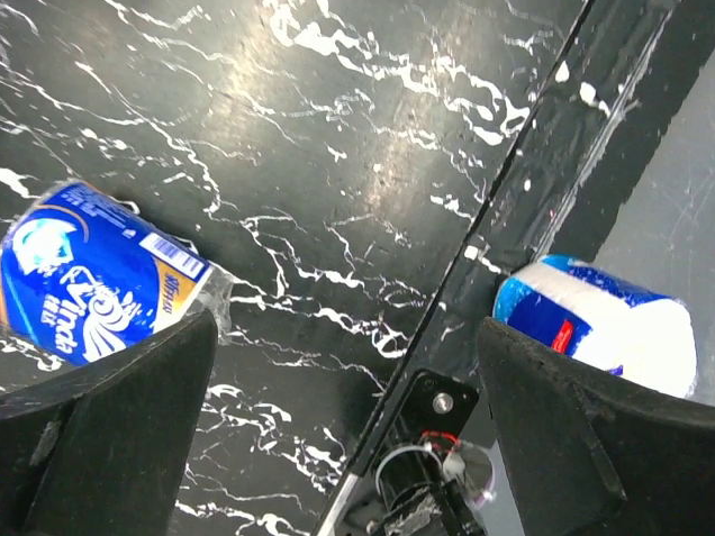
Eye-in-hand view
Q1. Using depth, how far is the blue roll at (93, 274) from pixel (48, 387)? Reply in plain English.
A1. Straight line: 7.4 in.

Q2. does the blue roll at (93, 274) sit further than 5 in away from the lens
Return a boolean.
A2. True

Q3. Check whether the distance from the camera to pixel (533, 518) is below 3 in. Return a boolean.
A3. False

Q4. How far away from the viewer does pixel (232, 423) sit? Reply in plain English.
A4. The camera is 15.4 in from pixel (232, 423).

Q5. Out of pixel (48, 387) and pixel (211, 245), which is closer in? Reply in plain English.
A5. That would be pixel (48, 387).

